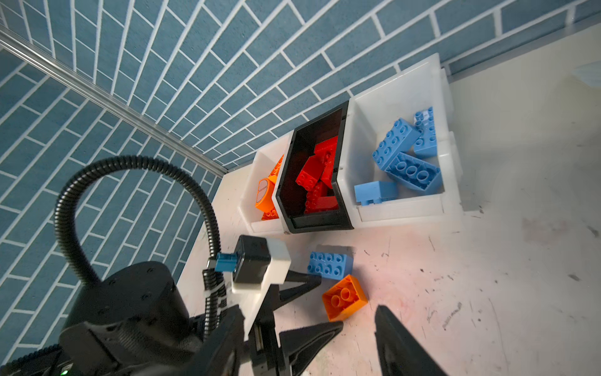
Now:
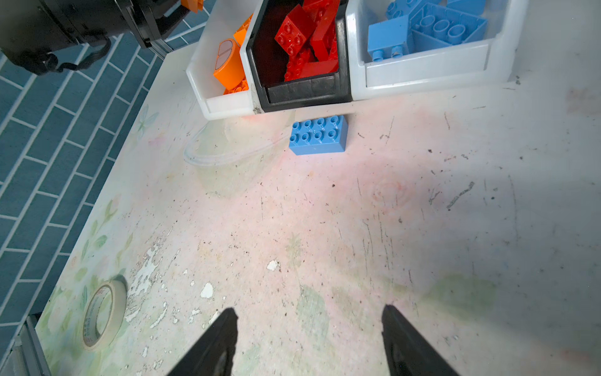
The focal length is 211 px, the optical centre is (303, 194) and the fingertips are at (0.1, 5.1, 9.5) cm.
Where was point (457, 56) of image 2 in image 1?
[421, 204]
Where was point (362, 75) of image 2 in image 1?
[357, 214]
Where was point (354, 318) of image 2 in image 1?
out of view
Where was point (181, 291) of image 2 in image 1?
out of view
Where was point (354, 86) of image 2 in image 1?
[352, 220]
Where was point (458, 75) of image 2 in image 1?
[426, 216]
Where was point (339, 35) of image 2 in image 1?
[335, 190]
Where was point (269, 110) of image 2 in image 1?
[295, 232]
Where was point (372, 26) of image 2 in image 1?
[356, 186]
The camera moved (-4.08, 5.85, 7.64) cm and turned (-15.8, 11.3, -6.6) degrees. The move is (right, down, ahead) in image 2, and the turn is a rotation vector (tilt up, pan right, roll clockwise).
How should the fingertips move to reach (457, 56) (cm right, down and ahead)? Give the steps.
Same point in image 1: (421, 204)
Lens distortion: small, but non-square pixels can throw off triangulation
Depth ≈ 16.9 cm
Right of the camera ≈ 12.4 cm
Down from the camera ≈ -10.3 cm
Offset = (right, down, depth) − fingertips = (12.4, -10.3, 16.9) − (0.1, 5.1, 9.5) = (12.3, -15.4, 7.4) cm
Would the fingertips close on that exact spot? no
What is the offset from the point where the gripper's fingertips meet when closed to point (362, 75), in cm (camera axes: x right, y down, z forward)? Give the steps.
Same point in image 1: (357, 214)
Lens distortion: small, but non-square pixels can throw off triangulation
Depth ≈ 20.3 cm
Right of the camera ≈ 5.7 cm
Down from the camera ≈ -10.7 cm
Offset = (right, down, depth) − fingertips = (5.7, -10.7, 20.3) − (0.1, 5.1, 9.5) = (5.6, -15.8, 10.8) cm
Would the fingertips close on that exact spot? no
